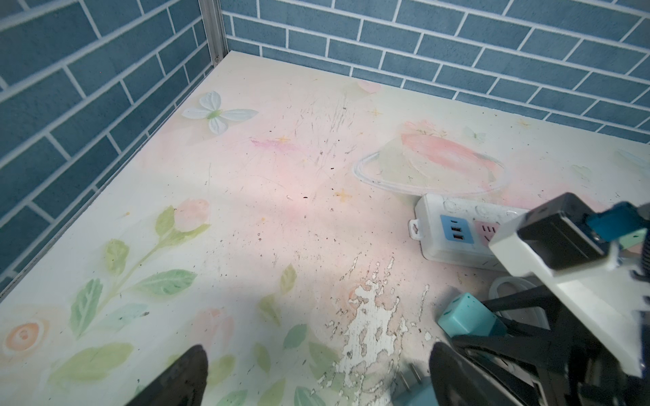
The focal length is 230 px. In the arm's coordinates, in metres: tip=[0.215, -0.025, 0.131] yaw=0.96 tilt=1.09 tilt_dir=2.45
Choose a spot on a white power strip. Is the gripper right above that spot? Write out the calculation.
White power strip: at (454, 226)
Spot straight below the gripper: (296, 369)
Error right in the image ≈ 0.180 m
Error up in the image ≈ 0.135 m
Image right, in the arm's axes = (cos(yaw), sin(yaw)) = (cos(0.96), sin(0.96)) = (0.574, 0.819)
Image up, in the arm's axes = (-sin(yaw), cos(yaw)) = (-0.819, 0.574)
Move = error right × image right + error up × image up = 0.180 × (0.574, 0.819) + 0.135 × (-0.819, 0.574) = (-0.007, 0.225) m
Goal = tip + move = (0.215, -0.025) + (-0.007, 0.225) = (0.208, 0.200) m
Length of the move = √((-0.007)² + 0.225²) = 0.225 m
Lined up (within 0.02 m)? 0.225 ≥ 0.02, so no
